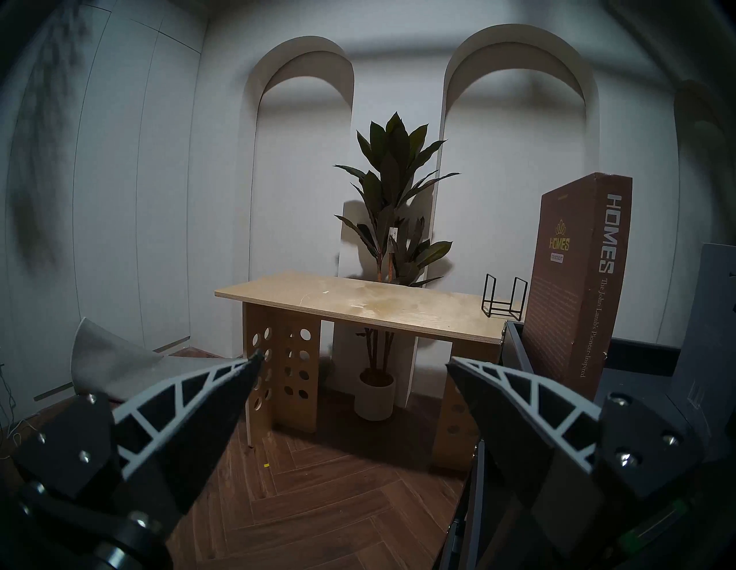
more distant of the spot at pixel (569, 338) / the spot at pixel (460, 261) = spot at pixel (460, 261)
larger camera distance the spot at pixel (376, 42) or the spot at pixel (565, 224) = spot at pixel (376, 42)
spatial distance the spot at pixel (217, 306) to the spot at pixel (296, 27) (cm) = 194
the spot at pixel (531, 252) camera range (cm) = 148
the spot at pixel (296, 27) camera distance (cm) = 149
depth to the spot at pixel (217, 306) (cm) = 197
